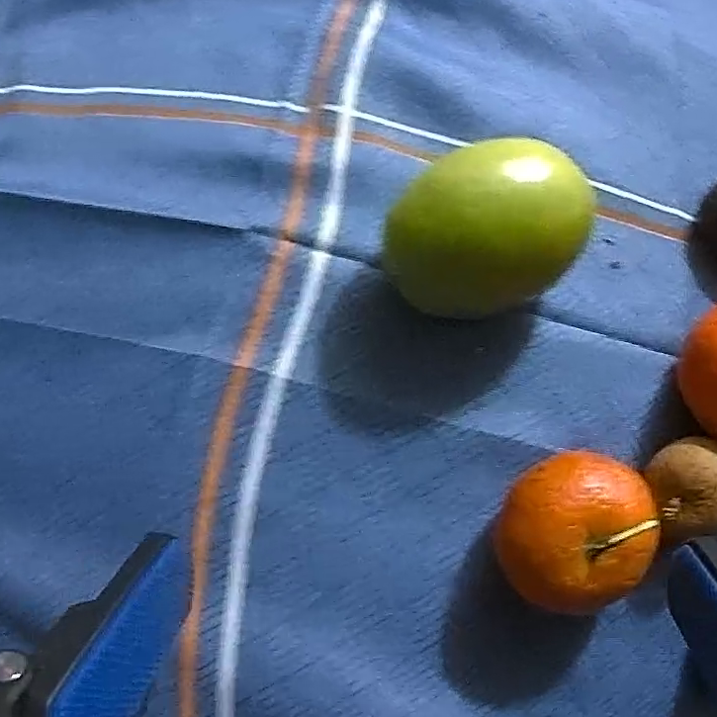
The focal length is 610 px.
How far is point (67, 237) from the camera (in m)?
0.144
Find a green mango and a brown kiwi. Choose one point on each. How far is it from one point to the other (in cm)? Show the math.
Green mango: pixel (489, 225), depth ≈ 12.5 cm
Brown kiwi: pixel (694, 491), depth ≈ 13.1 cm
Gap in the image plane ≈ 7.7 cm
Depth gap = 13.1 − 12.5 = 0.6 cm
Straight-line distance = √(gap in the image plane² + depth gap²) = √(7.7² + 0.6²) = 7.7 cm
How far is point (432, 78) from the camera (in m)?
0.166
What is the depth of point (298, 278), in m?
0.150
